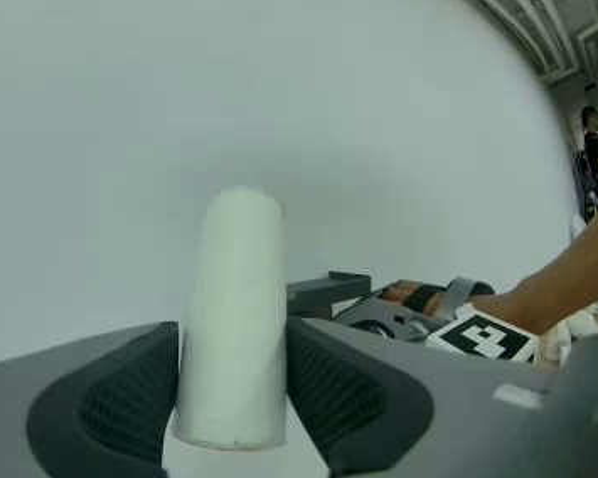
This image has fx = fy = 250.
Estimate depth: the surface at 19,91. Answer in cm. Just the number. 17.6
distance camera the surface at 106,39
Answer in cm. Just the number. 23.7
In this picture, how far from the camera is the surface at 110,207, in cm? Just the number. 25.0
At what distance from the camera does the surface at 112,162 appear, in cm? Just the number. 24.9
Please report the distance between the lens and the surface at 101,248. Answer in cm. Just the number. 24.5
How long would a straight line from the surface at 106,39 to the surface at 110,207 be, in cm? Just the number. 27.5
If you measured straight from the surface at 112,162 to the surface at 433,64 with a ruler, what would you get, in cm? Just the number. 88.1
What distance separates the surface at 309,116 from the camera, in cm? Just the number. 39.9
